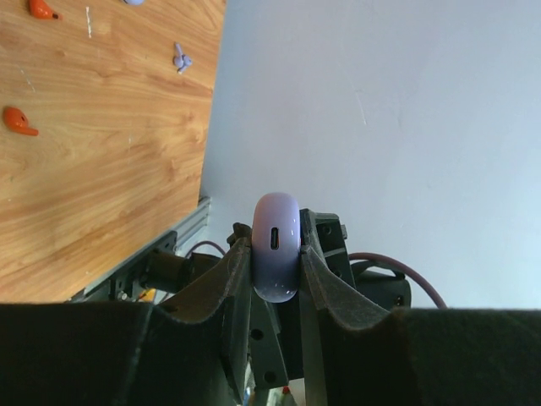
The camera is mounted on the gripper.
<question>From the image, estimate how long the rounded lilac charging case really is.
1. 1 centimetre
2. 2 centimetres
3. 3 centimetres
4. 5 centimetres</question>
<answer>4</answer>
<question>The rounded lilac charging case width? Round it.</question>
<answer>2 centimetres.</answer>
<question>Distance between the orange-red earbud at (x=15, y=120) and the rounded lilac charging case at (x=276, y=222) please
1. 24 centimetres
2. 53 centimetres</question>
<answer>1</answer>
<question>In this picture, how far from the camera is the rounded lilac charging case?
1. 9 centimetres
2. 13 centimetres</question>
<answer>2</answer>
